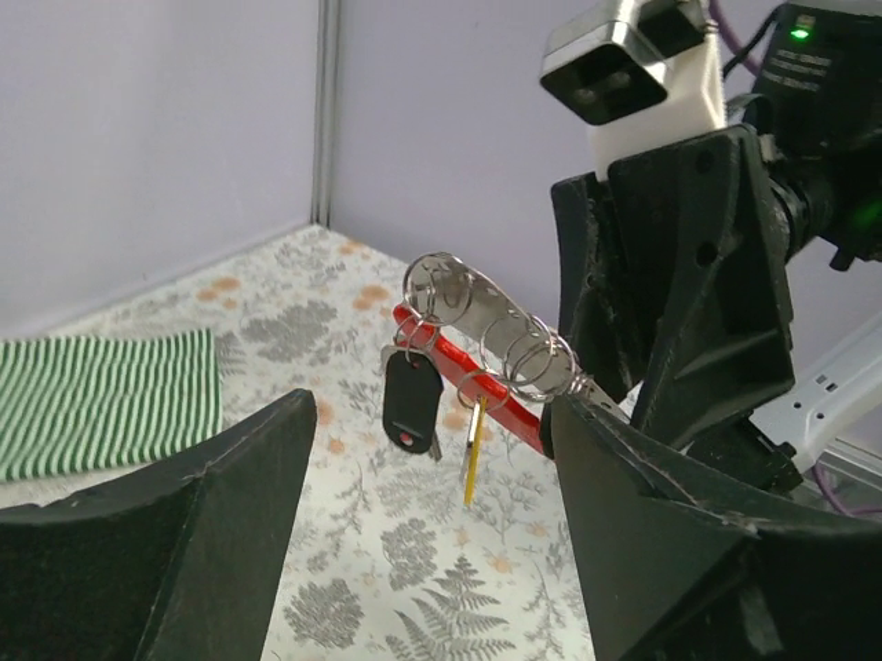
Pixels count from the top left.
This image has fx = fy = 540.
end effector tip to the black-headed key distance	3.7 cm
